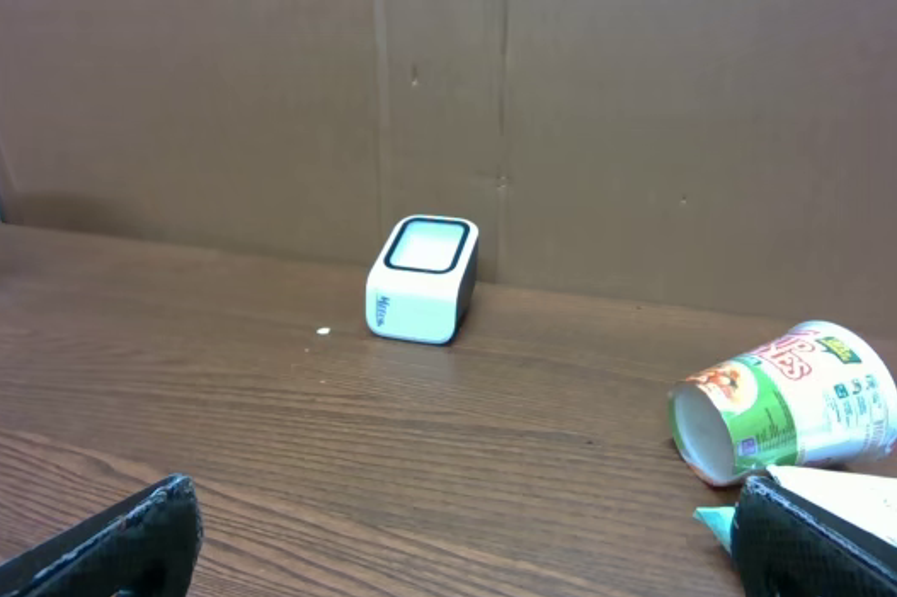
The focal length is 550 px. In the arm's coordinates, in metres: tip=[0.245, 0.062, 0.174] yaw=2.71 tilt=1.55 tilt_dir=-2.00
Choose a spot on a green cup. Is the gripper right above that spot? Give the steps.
Green cup: at (787, 422)
Going straight down, the gripper lands: below the picture
Error right in the picture ≈ 0.193 m
Error up in the picture ≈ 0.195 m
Picture right, in the arm's axes = (cos(yaw), sin(yaw)) = (cos(2.71), sin(2.71)) = (-0.908, 0.418)
Picture up, in the arm's axes = (-sin(yaw), cos(yaw)) = (-0.418, -0.908)
Move = error right × picture right + error up × picture up = 0.193 × (-0.908, 0.418) + 0.195 × (-0.418, -0.908) = (-0.257, -0.096) m
Target = tip + move = (0.245, 0.062) + (-0.257, -0.096) = (-0.012, -0.034) m
Distance to move = √((-0.257)² + (-0.096)²) = 0.274 m
Lined up (within 0.02 m)? 0.274 ≥ 0.02, so no
